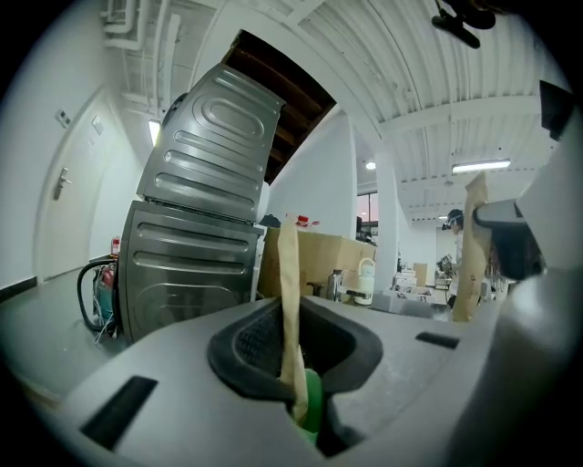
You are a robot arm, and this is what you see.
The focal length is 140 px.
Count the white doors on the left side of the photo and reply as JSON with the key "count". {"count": 1}
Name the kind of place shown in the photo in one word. Workshop
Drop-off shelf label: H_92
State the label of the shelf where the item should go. The item should go to the shelf labelled H_92.
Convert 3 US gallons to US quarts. 12 US quarts
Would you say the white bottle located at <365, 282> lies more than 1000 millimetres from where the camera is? no
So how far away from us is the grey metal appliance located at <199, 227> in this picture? around 437 millimetres
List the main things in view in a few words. Stacked grey metal appliances, cardboard box, white jug, ceiling lights, person
